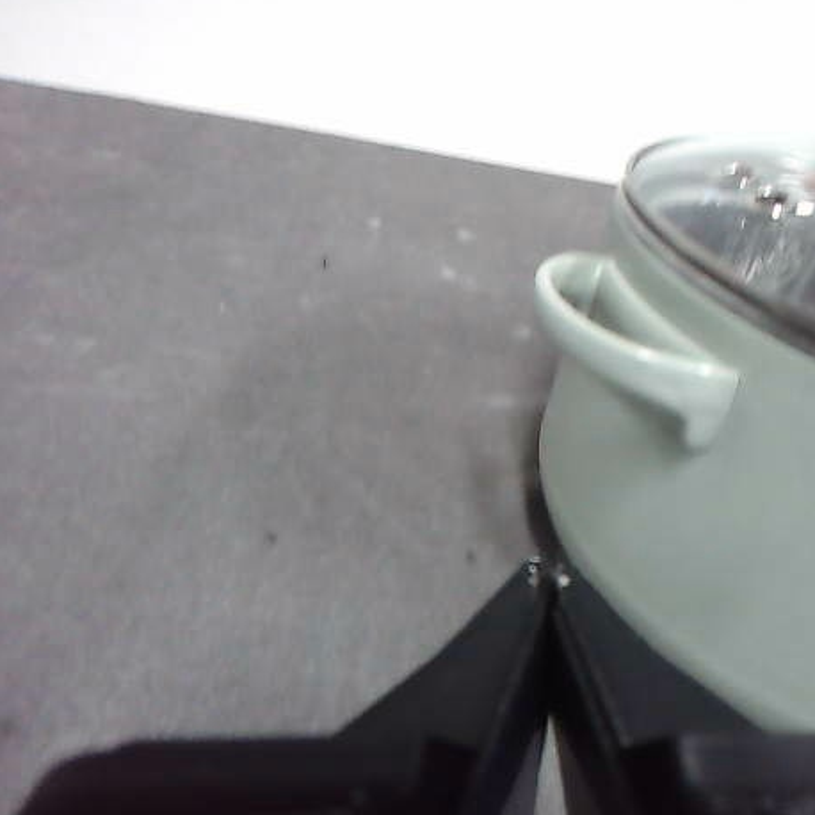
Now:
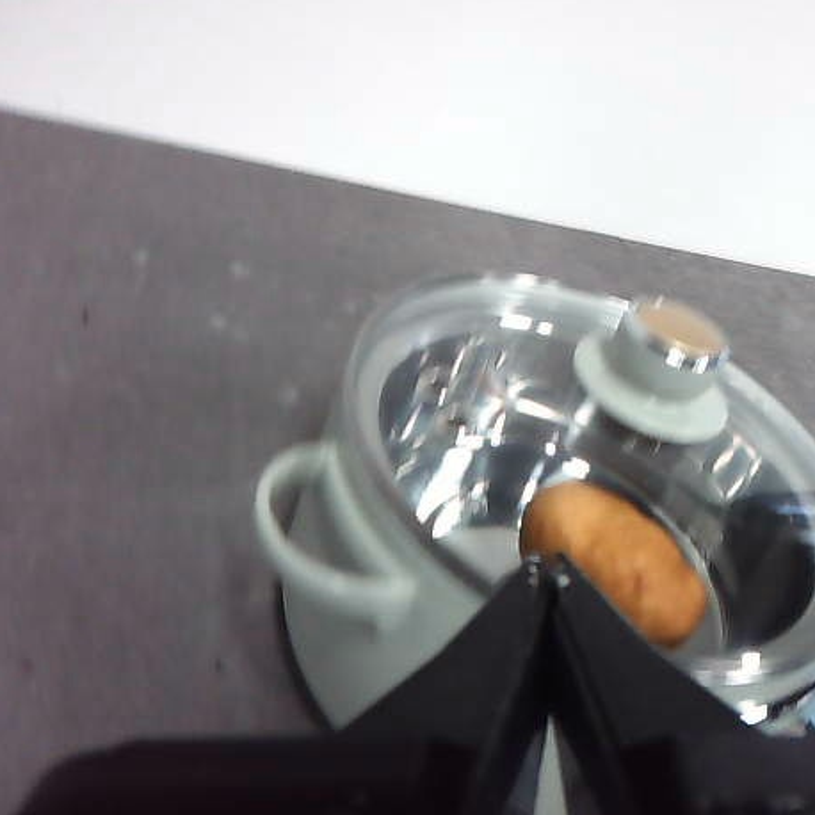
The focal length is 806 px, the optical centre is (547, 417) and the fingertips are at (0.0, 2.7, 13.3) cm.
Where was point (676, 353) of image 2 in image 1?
out of view
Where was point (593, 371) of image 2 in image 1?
out of view
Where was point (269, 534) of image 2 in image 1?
[555, 306]
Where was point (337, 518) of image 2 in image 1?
[628, 317]
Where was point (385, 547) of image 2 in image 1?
[695, 334]
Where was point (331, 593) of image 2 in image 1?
[641, 361]
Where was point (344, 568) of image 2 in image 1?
[650, 345]
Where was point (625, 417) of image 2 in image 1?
out of view
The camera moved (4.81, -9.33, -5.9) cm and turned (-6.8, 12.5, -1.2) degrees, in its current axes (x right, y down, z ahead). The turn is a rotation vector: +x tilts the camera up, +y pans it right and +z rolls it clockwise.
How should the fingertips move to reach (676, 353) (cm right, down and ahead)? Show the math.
Same point in image 1: out of view, so can't triangulate
Depth ≈ 31.0 cm
Right of the camera = (x - centre x) × depth / focal length = (676 - 547) × 31.0 / 806 = 5.0 cm
Down from the camera = (y - centre y) × depth / focal length = (353 - 417) × 31.0 / 806 = -2.5 cm
Offset = (right, down, depth) - fingertips = (5.0, -2.5, 31.0) - (0.0, 2.7, 13.3) = (5.0, -5.2, 17.7) cm
Would closing now pinch that exact spot? no
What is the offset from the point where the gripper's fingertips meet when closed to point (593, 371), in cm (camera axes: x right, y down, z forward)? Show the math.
Same point in image 1: out of view, so can't triangulate
Depth ≈ 32.9 cm
Right of the camera = (x - centre x) × depth / focal length = (593 - 547) × 32.9 / 806 = 1.9 cm
Down from the camera = (y - centre y) × depth / focal length = (371 - 417) × 32.9 / 806 = -1.9 cm
Offset = (right, down, depth) - fingertips = (1.9, -1.9, 32.9) - (0.0, 2.7, 13.3) = (1.9, -4.6, 19.6) cm
Would closing now pinch that exact spot? no
